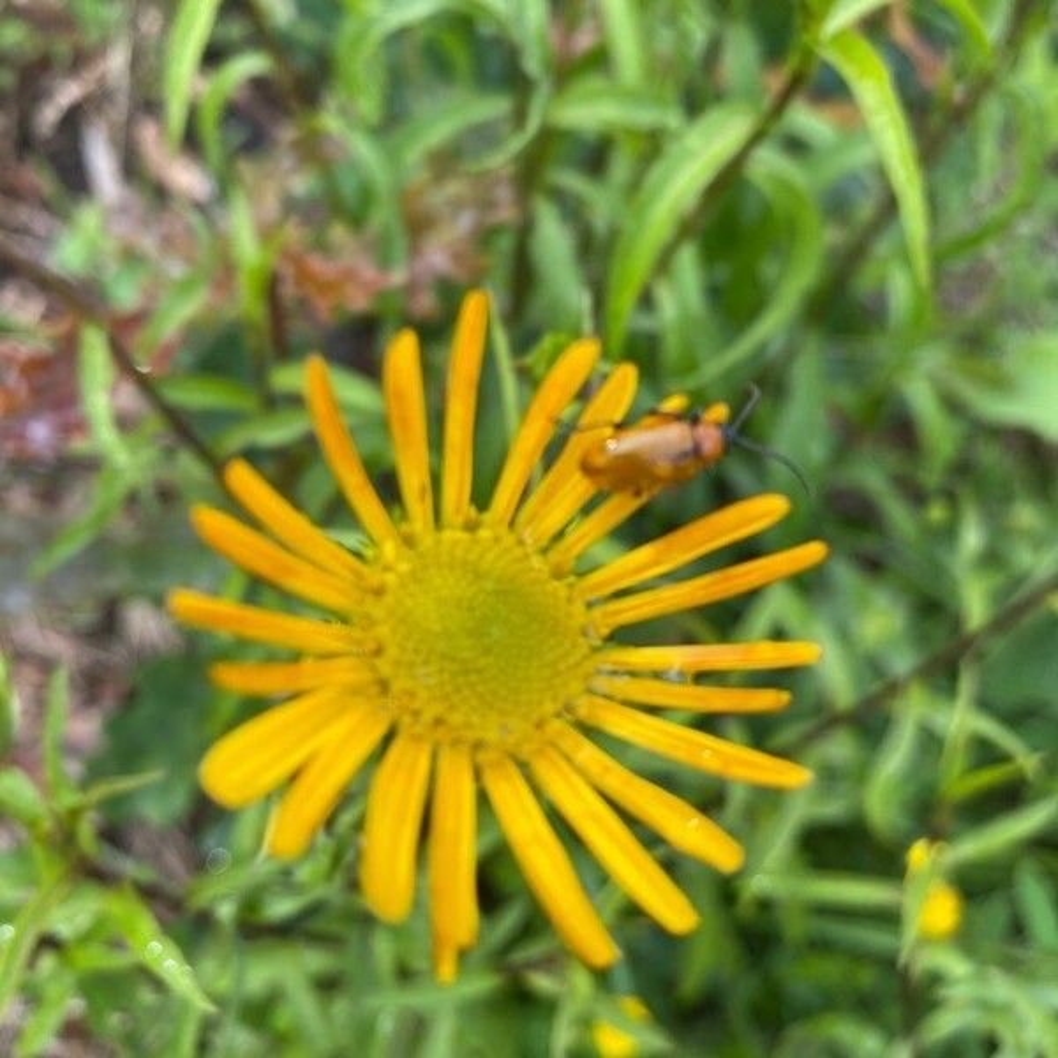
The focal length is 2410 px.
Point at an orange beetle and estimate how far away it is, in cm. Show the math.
Pixel: (670, 448)
Endpoints: (581, 468), (783, 455)
Size in pixels = √((783 - 581)² + (468 - 455)²) = 202 px
Physical size ≈ 1.3 cm
Distance = focal length · physical size / size in pixels = 2410 · 1.3 / 202 = 15.5 cm
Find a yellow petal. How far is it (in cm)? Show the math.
Pixel: (462, 408)
Endpoints: (452, 526), (473, 291)
Size in pixels = √((473 - 452)² + (526 - 291)²) = 236 px
Physical size ≈ 1.5 cm
Distance = focal length · physical size / size in pixels = 2410 · 1.5 / 236 = 15.3 cm
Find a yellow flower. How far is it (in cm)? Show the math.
Pixel: (482, 656)
Endpoints: (238, 461), (736, 868)
Size in pixels = √((736 - 238)² + (868 - 461)²) = 643 px
Physical size ≈ 4.2 cm
Distance = focal length · physical size / size in pixels = 2410 · 4.2 / 643 = 15.7 cm
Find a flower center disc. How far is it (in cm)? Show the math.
Pixel: (480, 639)
Endpoints: (411, 551), (542, 723)
Size in pixels = √((542 - 411)² + (723 - 551)²) = 216 px
Physical size ≈ 1.4 cm
Distance = focal length · physical size / size in pixels = 2410 · 1.4 / 216 = 15.6 cm
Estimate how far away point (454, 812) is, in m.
0.153
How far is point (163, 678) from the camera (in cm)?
23.1
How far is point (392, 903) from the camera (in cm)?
14.1
